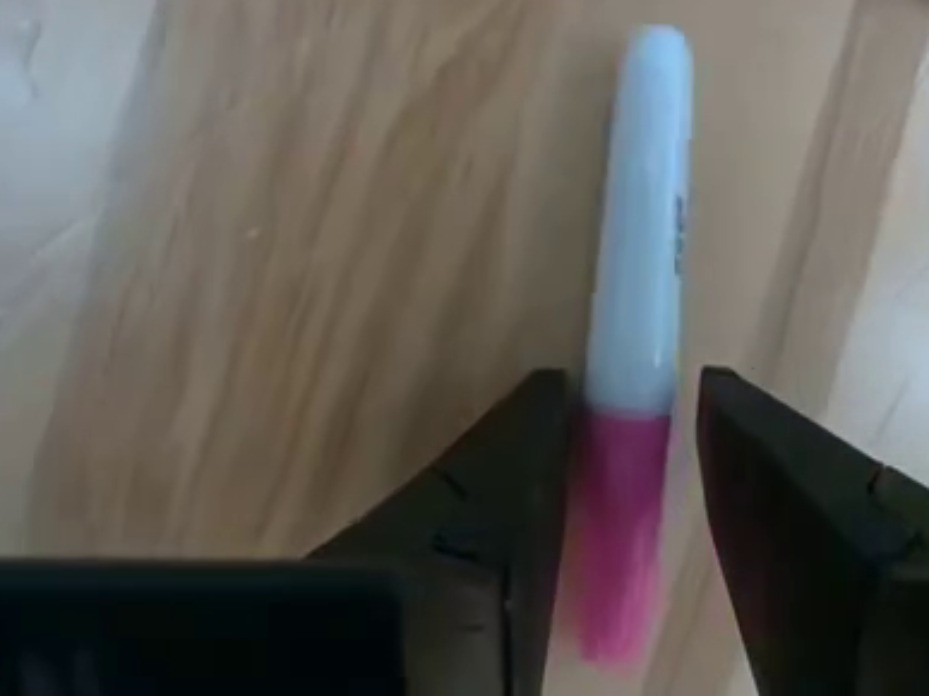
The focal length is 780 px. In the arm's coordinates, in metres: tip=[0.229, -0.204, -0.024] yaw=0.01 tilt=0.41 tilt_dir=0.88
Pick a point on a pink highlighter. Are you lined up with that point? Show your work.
Pink highlighter: pixel (637, 296)
Spot straight below the gripper: (636, 407)
Error right in the picture ≈ -0.006 m
Error up in the picture ≈ 0.017 m
Picture right, in the arm's axes = (cos(yaw), sin(yaw)) = (cos(0.01), sin(0.01)) = (1.000, 0.010)
Picture up, in the arm's axes = (-sin(yaw), cos(yaw)) = (-0.010, 1.000)
Move = error right · picture right + error up · picture up = -0.006 · (1.000, 0.010) + 0.017 · (-0.010, 1.000) = (-0.006, 0.017) m
Target = tip + move = (0.229, -0.204) + (-0.006, 0.017) = (0.223, -0.187) m
Distance to move = √((-0.006)² + 0.017²) = 0.018 m
Lined up (within 0.02 m)? 0.018 < 0.02, so yes
